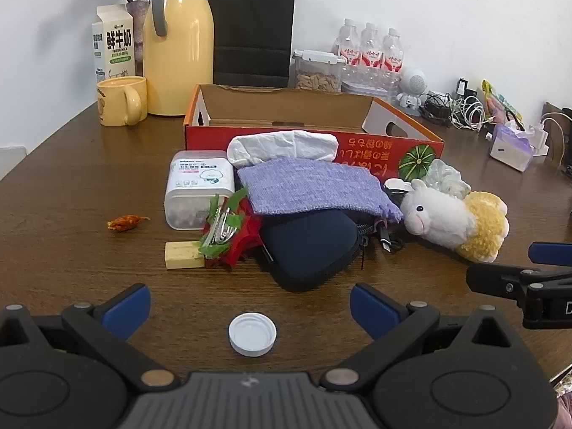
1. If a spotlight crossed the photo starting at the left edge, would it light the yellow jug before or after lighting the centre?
Before
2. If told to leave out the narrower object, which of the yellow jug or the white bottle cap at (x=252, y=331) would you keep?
The yellow jug
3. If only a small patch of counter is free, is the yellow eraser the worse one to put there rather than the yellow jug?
No
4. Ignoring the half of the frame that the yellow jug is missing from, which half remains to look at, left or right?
Left
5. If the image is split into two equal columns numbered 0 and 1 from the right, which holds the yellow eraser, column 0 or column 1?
Column 1
